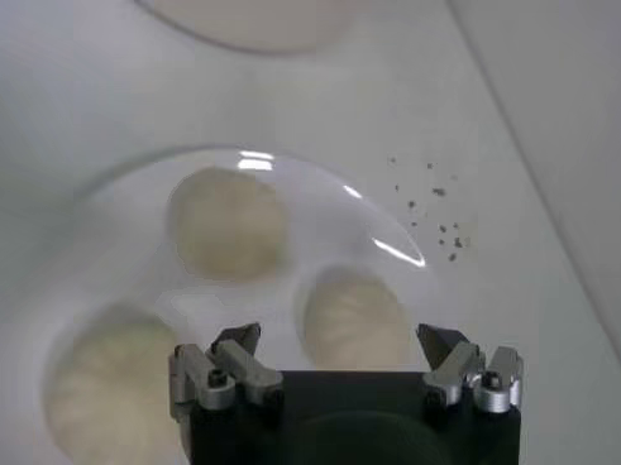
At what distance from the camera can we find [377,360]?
324mm

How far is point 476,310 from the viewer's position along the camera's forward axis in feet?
1.233

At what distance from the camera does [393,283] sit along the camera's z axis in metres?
0.349

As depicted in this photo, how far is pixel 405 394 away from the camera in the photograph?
152 mm

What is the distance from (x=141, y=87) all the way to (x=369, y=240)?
0.223 metres

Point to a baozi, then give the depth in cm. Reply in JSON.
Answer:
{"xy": [348, 316], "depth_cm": 32.8}

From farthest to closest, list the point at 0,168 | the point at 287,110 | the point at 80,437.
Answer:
the point at 287,110 > the point at 0,168 > the point at 80,437

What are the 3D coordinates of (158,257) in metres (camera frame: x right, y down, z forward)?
(-0.105, 0.017, 0.292)

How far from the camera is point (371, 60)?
0.450 meters

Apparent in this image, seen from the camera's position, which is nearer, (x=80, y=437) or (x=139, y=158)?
(x=80, y=437)

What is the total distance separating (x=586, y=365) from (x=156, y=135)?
0.448 metres

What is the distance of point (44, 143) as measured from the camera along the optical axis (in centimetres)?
29.7

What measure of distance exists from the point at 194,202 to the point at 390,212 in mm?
173

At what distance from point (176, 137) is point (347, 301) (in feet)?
0.615

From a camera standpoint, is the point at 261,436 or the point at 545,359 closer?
the point at 261,436

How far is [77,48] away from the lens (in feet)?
1.091

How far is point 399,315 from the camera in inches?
13.49

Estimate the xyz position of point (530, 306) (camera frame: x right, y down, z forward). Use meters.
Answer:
(0.215, 0.072, 0.402)
